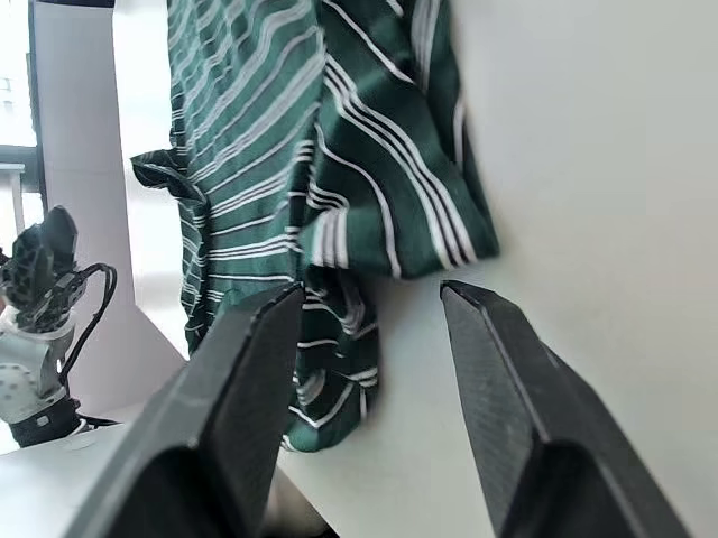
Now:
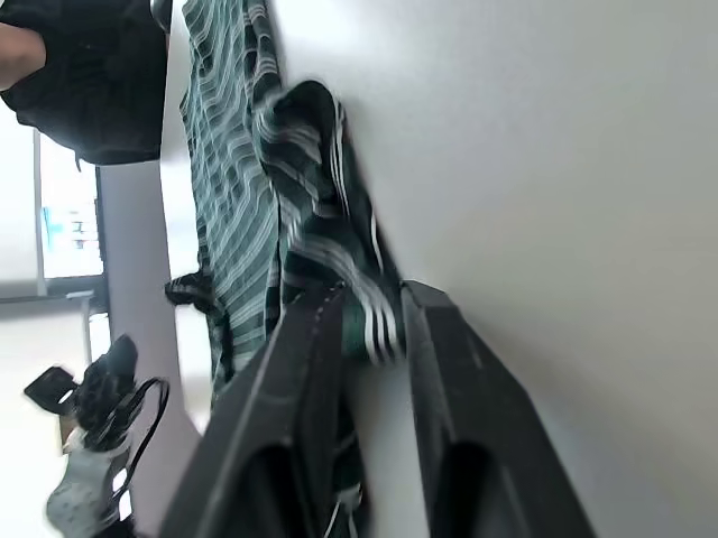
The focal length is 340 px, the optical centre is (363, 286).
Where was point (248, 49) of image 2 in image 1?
out of view
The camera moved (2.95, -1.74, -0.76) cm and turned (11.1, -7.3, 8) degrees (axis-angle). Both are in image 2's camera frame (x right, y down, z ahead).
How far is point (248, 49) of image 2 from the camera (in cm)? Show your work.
Same point in image 1: out of view, so can't triangulate
Depth by eye ≈ 19.3 cm
